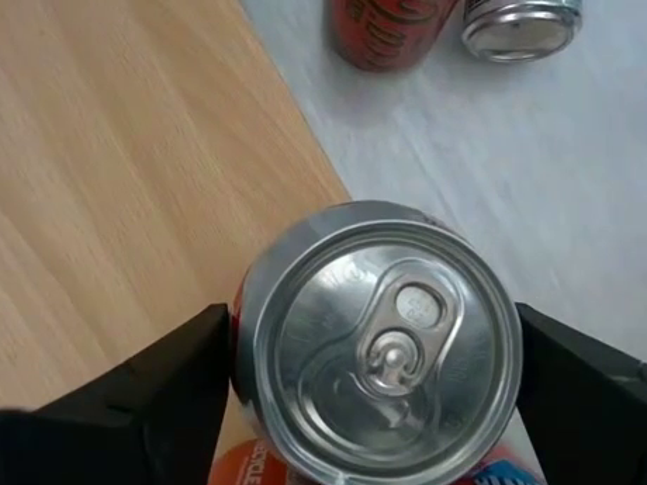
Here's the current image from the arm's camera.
Sliding the silver can at (377, 321) over to the red can at (386, 28) would move it in the image in this vertical direction: up.
In distance from the camera, the red can at (386, 28) compared with the silver can at (377, 321) is farther.
